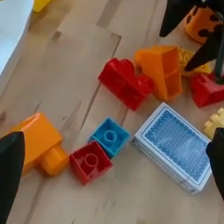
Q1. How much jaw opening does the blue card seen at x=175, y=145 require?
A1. 0.091 m

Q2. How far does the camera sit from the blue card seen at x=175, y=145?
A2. 0.321 m

